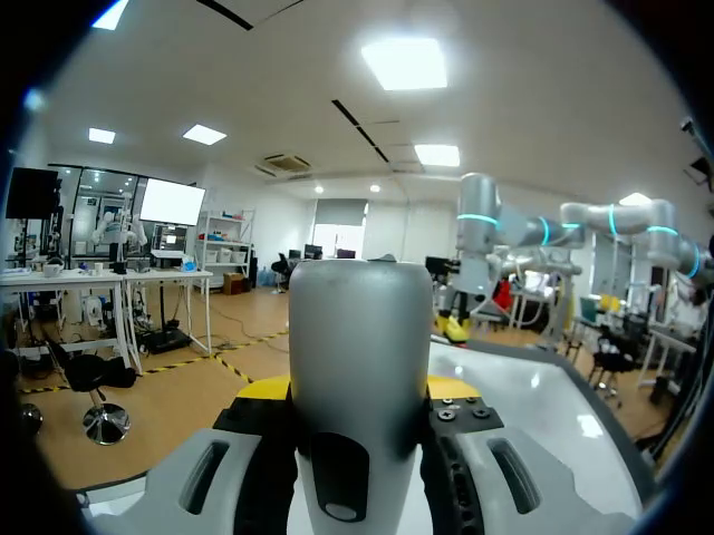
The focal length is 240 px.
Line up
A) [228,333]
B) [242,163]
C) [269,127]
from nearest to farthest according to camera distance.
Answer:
[228,333] < [269,127] < [242,163]

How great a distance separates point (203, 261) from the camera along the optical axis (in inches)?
140.68

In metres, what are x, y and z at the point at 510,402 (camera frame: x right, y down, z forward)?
(0.302, 0.260, 0.362)

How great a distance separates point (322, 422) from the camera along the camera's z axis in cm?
6.9

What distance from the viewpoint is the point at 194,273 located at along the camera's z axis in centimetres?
148.2

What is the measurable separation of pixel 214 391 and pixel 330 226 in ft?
15.882

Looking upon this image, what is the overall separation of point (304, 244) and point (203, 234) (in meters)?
2.758

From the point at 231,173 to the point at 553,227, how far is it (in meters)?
5.321

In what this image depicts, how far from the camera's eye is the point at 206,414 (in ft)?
3.308

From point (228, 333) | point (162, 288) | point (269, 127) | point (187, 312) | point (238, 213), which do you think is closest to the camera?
point (162, 288)

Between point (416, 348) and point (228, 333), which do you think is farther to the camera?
point (228, 333)

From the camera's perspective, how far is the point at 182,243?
1.676m

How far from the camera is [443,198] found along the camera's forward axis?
4.715 meters

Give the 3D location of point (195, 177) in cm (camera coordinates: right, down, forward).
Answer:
(-353.9, -208.6, 377.5)

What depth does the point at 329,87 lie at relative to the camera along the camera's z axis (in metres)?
1.762

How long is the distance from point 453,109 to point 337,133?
155.6 cm

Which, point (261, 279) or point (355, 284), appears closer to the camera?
point (355, 284)

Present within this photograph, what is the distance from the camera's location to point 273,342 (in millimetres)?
2318

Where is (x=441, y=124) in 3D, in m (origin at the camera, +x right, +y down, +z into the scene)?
(0.902, -1.743, 2.199)

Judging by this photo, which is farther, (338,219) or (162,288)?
(338,219)

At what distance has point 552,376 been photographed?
462 millimetres

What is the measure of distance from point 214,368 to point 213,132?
10.317ft

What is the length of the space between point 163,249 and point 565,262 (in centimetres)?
345.7
